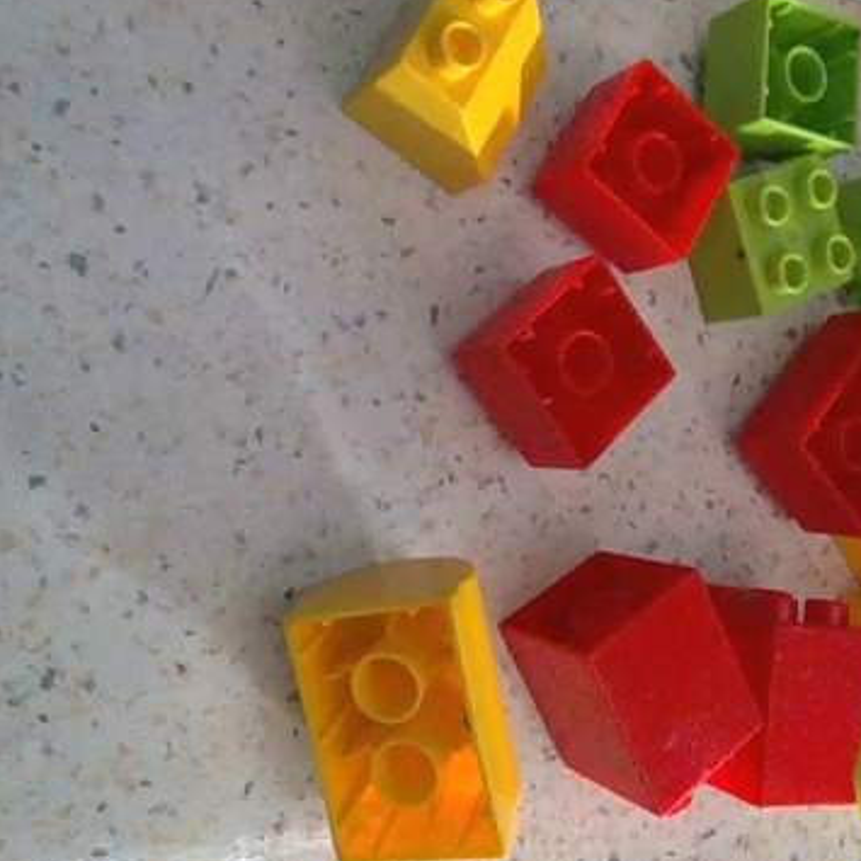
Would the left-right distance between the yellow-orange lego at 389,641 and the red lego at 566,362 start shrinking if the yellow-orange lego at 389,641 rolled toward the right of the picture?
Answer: Yes
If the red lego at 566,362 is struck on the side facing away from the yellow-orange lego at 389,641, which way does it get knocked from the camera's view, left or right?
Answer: Left
